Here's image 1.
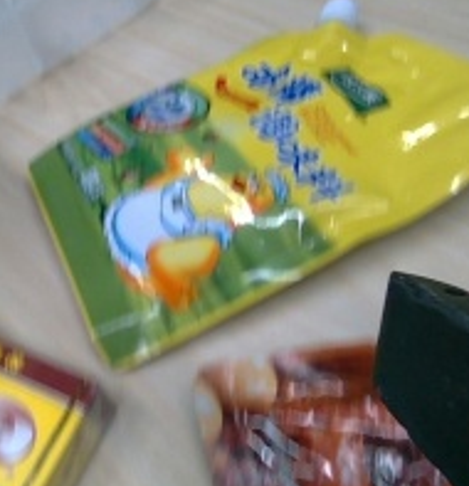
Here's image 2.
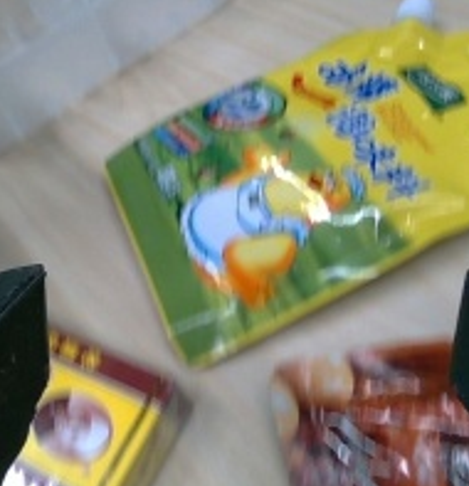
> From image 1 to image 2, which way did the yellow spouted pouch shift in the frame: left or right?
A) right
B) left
A
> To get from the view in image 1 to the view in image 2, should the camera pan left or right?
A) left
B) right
A
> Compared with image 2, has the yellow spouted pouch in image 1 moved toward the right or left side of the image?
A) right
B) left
B
